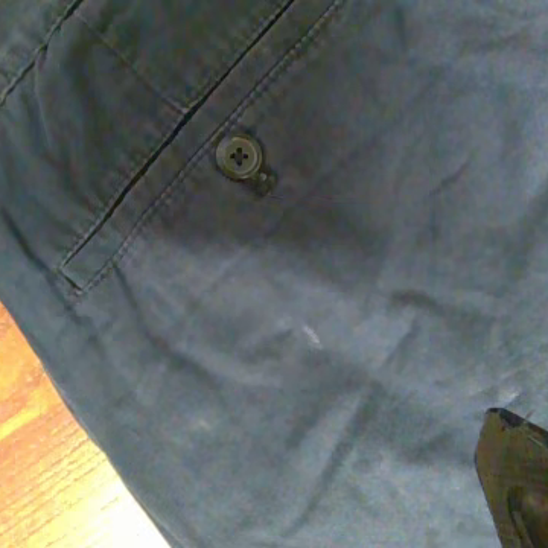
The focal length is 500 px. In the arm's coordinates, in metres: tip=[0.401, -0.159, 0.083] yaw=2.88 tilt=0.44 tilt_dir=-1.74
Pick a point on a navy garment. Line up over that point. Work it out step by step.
Navy garment: at (283, 334)
Spot straight below the gripper: (239, 377)
Gap right in the image: about 0.015 m
Gap up in the image: about 0.015 m
Image right, in the arm's axes = (cos(yaw), sin(yaw)) = (cos(2.88), sin(2.88)) = (-0.966, 0.259)
Image up, in the arm's axes = (-sin(yaw), cos(yaw)) = (-0.259, -0.966)
Move = gap right * image right + gap up * image up = 0.015 * (-0.966, 0.259) + 0.015 * (-0.259, -0.966) = (-0.018, -0.011) m
New position = tip + move = (0.401, -0.159) + (-0.018, -0.011) = (0.383, -0.170) m
Distance to move = sqrt((-0.018)^2 + (-0.011)^2) = 0.021 m
Already lined up (within 0.02 m)? 0.021 >= 0.02, so no
